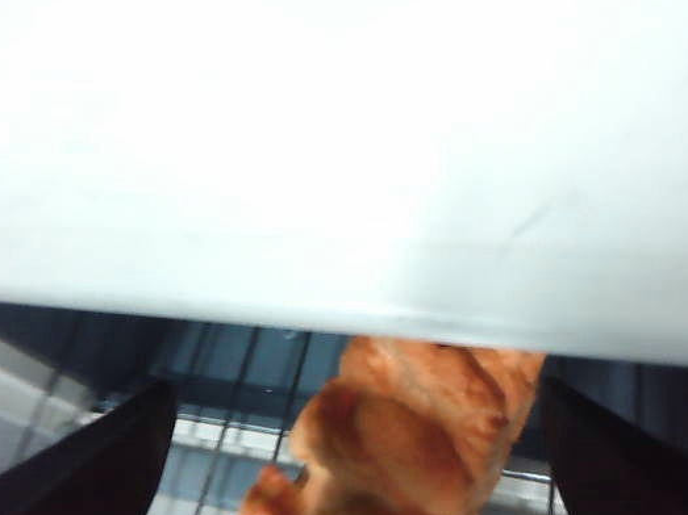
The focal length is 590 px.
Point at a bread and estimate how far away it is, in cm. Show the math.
Location: (403, 442)
Opposite edges: (302, 413), (479, 506)
Span in the image = √((479 − 302)² + (506 − 413)²) = 200 px
Physical span ≈ 5.3 cm
Distance from the camera = focal length × physical span / span in the image = 590 × 5.3 / 200 = 15.6 cm
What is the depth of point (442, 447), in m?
0.151
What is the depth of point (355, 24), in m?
0.076
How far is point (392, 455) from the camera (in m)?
0.150
